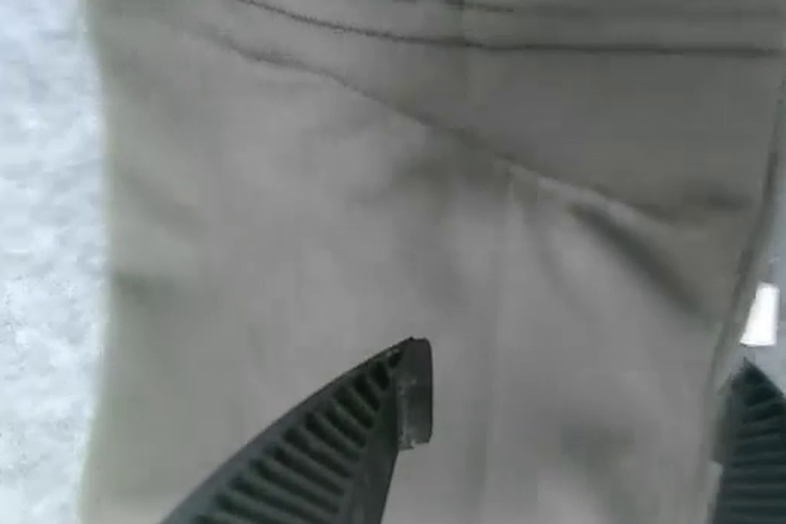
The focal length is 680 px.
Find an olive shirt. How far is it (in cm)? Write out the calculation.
Location: (436, 190)
Edge pixels: (109, 249), (764, 249)
Apparent size = 764 - 109 = 655 px
Real size ≈ 16.6 cm
Distance = focal length × real size / apparent size = 680 × 16.6 / 655 = 17.2 cm
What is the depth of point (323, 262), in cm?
16.6
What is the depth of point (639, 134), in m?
0.15
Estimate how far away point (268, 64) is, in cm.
16.1
